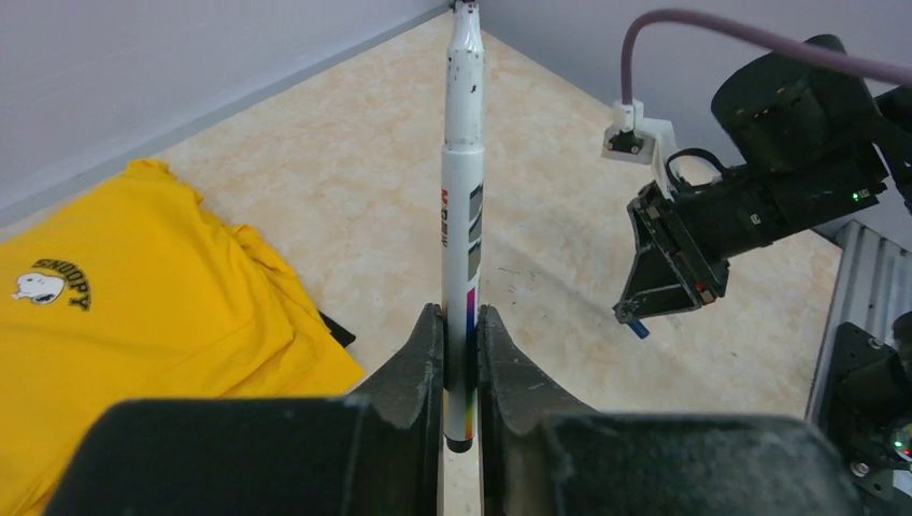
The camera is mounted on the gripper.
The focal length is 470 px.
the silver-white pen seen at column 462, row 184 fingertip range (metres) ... 0.057
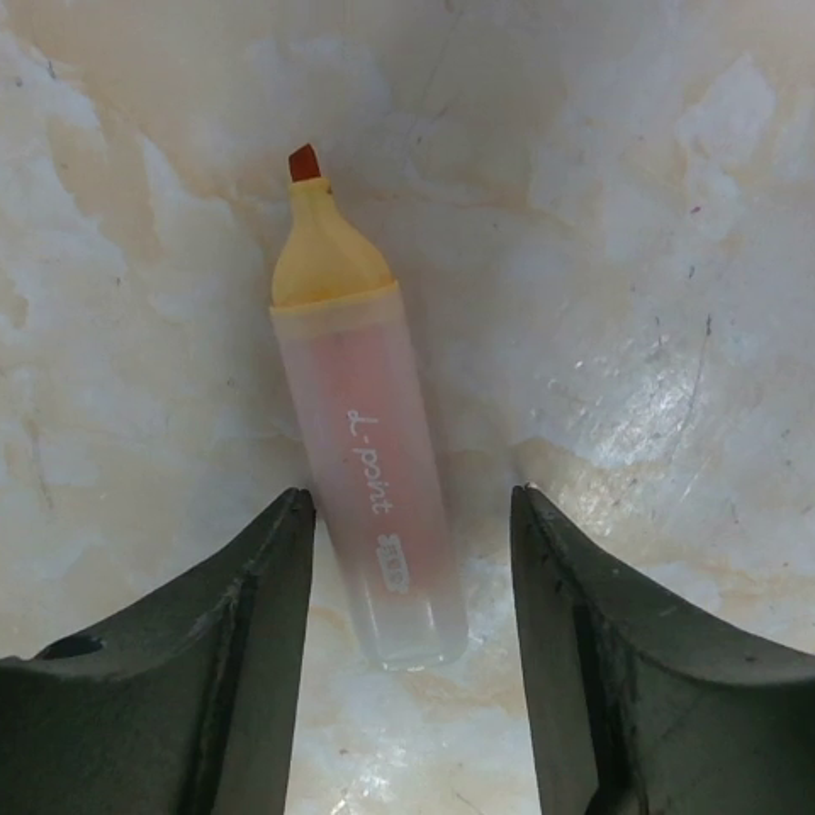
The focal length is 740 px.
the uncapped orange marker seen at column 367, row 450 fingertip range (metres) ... 0.020
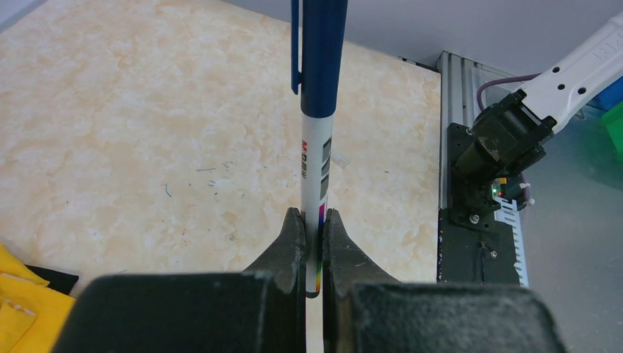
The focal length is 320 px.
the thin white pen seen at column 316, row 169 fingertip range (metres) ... 0.047
